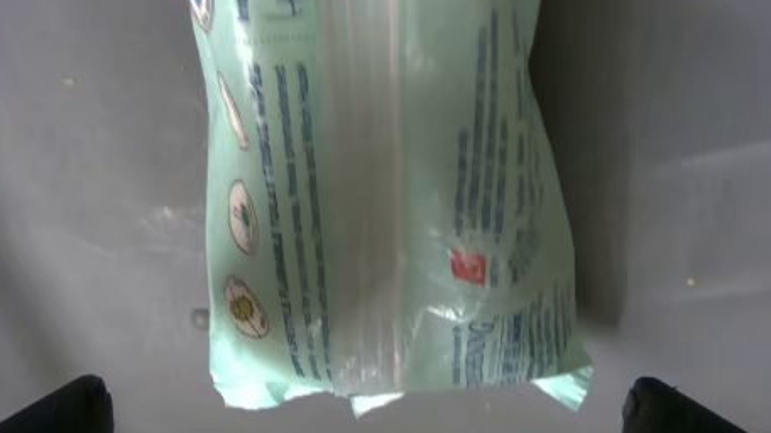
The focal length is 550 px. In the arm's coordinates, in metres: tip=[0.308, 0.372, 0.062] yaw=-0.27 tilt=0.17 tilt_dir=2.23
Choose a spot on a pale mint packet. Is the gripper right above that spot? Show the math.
Pale mint packet: pixel (393, 252)
Spot straight below the gripper: (357, 390)
Offset right in the picture ≈ 0.006 m
Offset up in the picture ≈ 0.027 m
Picture right, in the arm's axes = (cos(yaw), sin(yaw)) = (cos(-0.27), sin(-0.27)) = (0.964, -0.267)
Picture up, in the arm's axes = (-sin(yaw), cos(yaw)) = (0.267, 0.964)
Move = offset right × picture right + offset up × picture up = 0.006 × (0.964, -0.267) + 0.027 × (0.267, 0.964) = (0.013, 0.024) m
Target = tip + move = (0.308, 0.372) + (0.013, 0.024) = (0.321, 0.396) m
Length of the move = √(0.013² + 0.024²) = 0.027 m
Lined up (within 0.02 m)? 0.027 ≥ 0.02, so no
